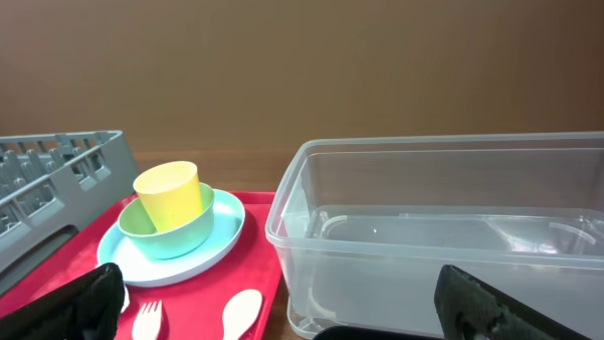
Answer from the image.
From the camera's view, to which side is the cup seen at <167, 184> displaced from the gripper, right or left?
Left.

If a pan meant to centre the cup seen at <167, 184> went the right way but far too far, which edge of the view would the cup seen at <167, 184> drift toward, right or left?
Right.

